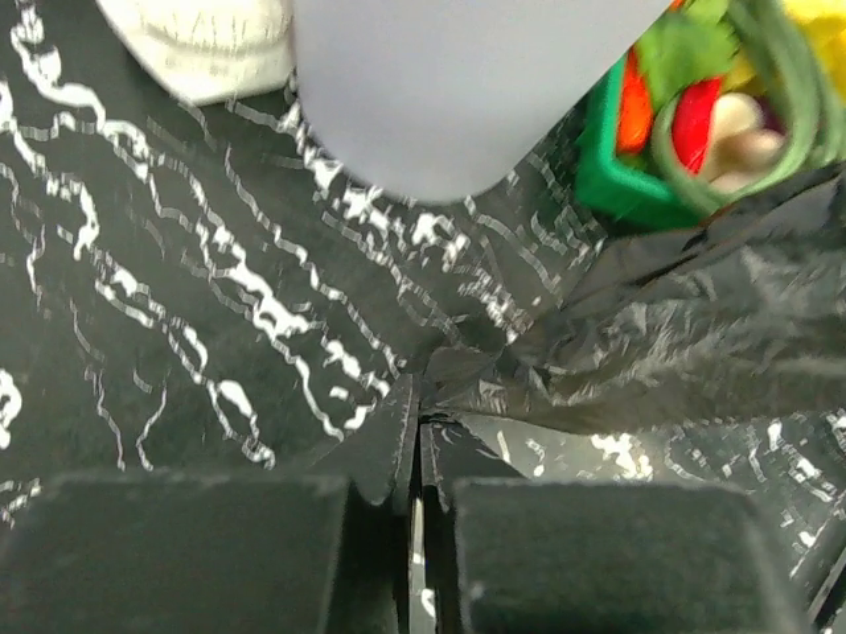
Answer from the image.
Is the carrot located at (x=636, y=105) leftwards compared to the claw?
No.
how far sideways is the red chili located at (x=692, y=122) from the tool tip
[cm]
right by 21.4
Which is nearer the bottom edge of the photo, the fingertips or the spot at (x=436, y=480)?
The spot at (x=436, y=480).
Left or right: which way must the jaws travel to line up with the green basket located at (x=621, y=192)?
right
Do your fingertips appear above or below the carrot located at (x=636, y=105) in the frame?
Below.
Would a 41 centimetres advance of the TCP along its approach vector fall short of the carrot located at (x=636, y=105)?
No.
